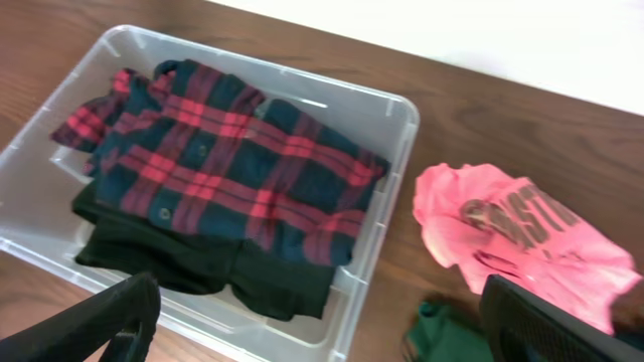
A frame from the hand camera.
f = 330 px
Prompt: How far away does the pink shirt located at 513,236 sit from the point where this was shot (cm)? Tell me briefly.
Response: The distance between the lens and the pink shirt located at 513,236 is 34.8 centimetres.

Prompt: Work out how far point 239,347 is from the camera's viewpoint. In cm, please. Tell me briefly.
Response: Point 239,347 sits 25.9 centimetres from the camera.

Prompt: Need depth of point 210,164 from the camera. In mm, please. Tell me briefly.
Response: Point 210,164 lies at roughly 348 millimetres from the camera.

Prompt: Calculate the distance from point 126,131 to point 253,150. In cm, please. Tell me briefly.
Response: Taking depth into account, point 126,131 and point 253,150 are 15.4 centimetres apart.

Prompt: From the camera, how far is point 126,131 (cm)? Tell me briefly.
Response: The distance between the lens and point 126,131 is 37.0 centimetres.

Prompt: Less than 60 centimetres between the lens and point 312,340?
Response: Yep.

